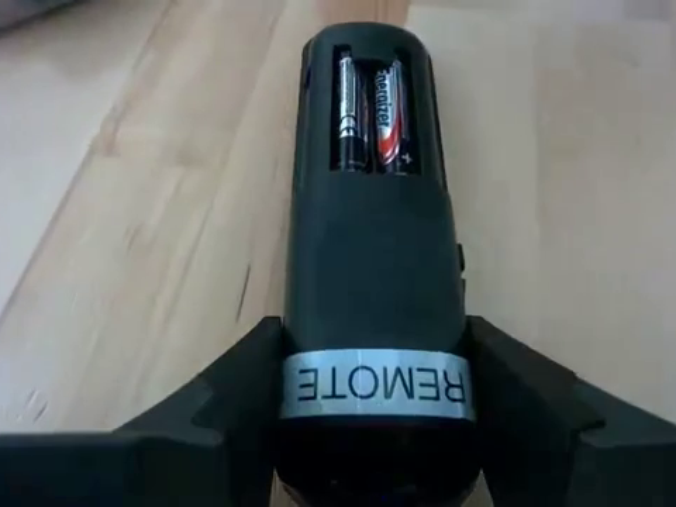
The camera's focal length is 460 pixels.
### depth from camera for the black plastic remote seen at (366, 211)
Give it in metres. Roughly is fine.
approx. 0.10 metres

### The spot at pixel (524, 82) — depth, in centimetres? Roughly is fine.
approx. 15 centimetres

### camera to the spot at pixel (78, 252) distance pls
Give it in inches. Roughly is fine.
approx. 5 inches

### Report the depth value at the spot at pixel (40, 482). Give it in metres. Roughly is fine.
approx. 0.04 metres

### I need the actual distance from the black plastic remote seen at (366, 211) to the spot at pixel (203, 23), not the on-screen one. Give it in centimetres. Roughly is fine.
approx. 12 centimetres

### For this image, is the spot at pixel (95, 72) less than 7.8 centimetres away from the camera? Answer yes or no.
no

